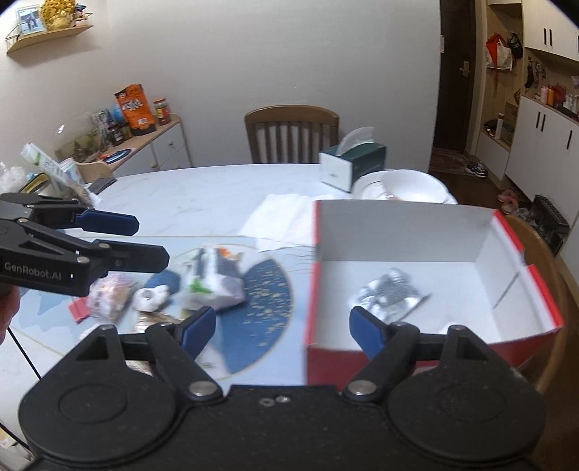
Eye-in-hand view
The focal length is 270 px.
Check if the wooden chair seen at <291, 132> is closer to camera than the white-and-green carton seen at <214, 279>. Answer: nope
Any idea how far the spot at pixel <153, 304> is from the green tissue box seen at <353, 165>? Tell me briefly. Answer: Somewhere around 44.2 cm.
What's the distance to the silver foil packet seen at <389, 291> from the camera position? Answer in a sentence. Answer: I'd estimate 33.4 cm.
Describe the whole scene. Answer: A table in a home holds a large open box with red sides and a white inside, along with several small packets and a green tissue box. A wooden chair stands at the far side, with cabinets and a dark door in the background. Black gripper parts show at the left and bottom of the view.
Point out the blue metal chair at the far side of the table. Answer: The chair at the far side of the table is brown and wooden, not blue metal.
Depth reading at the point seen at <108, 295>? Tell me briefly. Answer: Somewhere near 33.8 cm.
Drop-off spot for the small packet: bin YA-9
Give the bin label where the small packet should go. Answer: The small packet should go in bin YA-9.
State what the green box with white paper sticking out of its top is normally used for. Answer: Dispensing tissues
